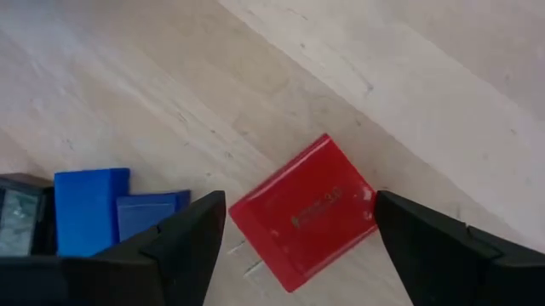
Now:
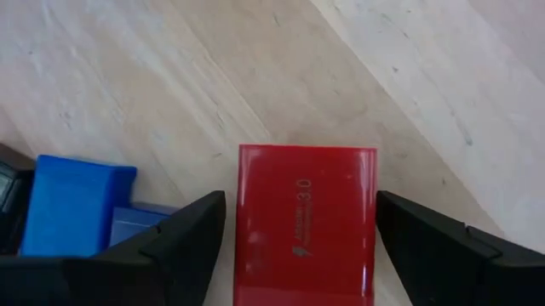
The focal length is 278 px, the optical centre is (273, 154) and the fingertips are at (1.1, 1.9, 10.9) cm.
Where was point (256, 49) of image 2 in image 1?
[196, 57]
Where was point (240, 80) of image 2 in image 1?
[190, 83]
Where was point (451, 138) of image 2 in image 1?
[357, 88]
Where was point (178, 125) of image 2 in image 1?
[152, 129]
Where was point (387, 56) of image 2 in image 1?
[294, 37]
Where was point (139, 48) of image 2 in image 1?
[111, 77]
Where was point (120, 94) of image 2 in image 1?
[106, 116]
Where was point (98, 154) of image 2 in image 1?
[98, 163]
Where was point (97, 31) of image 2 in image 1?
[76, 70]
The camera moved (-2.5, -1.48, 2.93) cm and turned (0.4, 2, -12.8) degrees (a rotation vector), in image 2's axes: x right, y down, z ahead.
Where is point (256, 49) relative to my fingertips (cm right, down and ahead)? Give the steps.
Same point in image 1: (196, 57)
Lens distortion: small
With the camera's turn undone = (196, 57) rotated by (-0.4, -2, 12.8) degrees = (209, 42)
Disparity in x = 209 - 256 = -47 px
Pixels from centre = 209 - 273 = -64 px
Depth = (focal length * move right - pixels from centre * move ahead) / disparity = (278 * (-2.5) - (-64) * 2.93) / (-47) = (-695 - (-187.52)) / (-47) = -507.48 / (-47) = 10.8 cm
Right of the camera = (x - centre x) * depth / focal length = (256 - 273) * 10.8 / 278 = -0.7 cm
Down from the camera = (y - centre y) * depth / focal length = (49 - 154) * 10.8 / 278 = -4.1 cm
From the fingertips = (right, down, depth) - fingertips = (-0.7, -4.1, 10.8) - (1.1, 1.9, 10.9) = (-1.8, -6.0, -0.1) cm
Between the fingers? no
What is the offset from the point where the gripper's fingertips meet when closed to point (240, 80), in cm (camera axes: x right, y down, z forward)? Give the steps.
Same point in image 1: (190, 83)
Lens distortion: small
With the camera's turn undone = (190, 83) rotated by (-0.4, -2, 12.8) degrees = (197, 67)
Disparity in x = 197 - 240 = -43 px
Pixels from centre = 197 - 273 = -76 px
Depth = (focal length * move right - pixels from centre * move ahead) / disparity = (278 * (-2.5) - (-76) * 2.93) / (-43) = (-695 - (-222.68)) / (-43) = -472.32 / (-43) = 11.0 cm
Right of the camera = (x - centre x) * depth / focal length = (240 - 273) * 11.0 / 278 = -1.3 cm
Down from the camera = (y - centre y) * depth / focal length = (80 - 154) * 11.0 / 278 = -2.9 cm
From the fingertips = (right, down, depth) - fingertips = (-1.3, -2.9, 11.0) - (1.1, 1.9, 10.9) = (-2.4, -4.8, 0.1) cm
Between the fingers? no
